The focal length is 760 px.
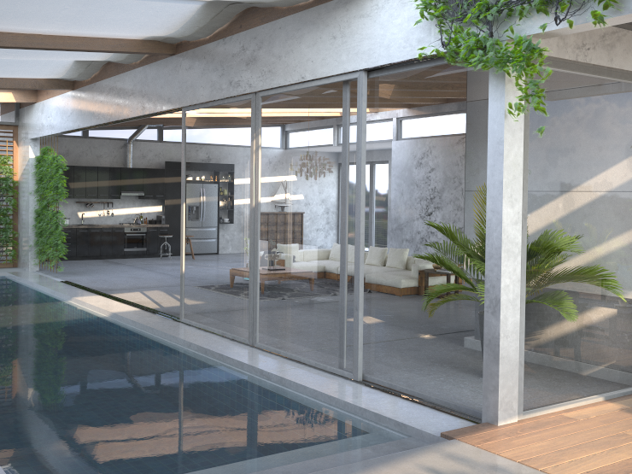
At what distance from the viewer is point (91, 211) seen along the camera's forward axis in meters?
19.0

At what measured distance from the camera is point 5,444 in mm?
5080

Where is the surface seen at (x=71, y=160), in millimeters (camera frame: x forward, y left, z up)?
(18650, 6063, 1905)

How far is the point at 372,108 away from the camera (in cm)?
660

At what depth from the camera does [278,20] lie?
764cm

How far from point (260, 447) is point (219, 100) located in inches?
186

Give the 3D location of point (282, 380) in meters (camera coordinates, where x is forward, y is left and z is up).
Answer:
(6.85, 0.30, -1.29)

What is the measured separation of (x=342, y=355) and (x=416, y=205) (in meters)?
1.62

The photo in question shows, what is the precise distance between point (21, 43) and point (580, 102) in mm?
6208

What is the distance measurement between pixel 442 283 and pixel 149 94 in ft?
19.6

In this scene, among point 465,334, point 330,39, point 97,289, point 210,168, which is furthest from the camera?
point 97,289

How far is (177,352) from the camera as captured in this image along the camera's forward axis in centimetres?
813

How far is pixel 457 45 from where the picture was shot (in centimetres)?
548

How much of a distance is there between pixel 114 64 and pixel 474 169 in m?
7.57

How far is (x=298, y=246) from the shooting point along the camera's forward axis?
7446 mm

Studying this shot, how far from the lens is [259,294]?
808 cm

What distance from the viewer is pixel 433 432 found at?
17.4 feet

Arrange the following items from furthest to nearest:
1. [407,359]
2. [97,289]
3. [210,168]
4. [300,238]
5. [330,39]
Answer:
1. [97,289]
2. [210,168]
3. [300,238]
4. [330,39]
5. [407,359]

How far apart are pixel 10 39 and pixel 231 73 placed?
257 cm

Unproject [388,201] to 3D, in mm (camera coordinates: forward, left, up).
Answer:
(6460, -615, 300)

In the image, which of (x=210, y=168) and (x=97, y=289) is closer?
(x=210, y=168)

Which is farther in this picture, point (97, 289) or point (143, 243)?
point (143, 243)
